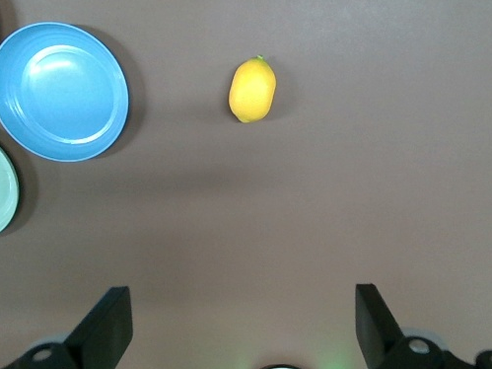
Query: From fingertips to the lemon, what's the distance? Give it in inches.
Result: I estimate 14.4 in.
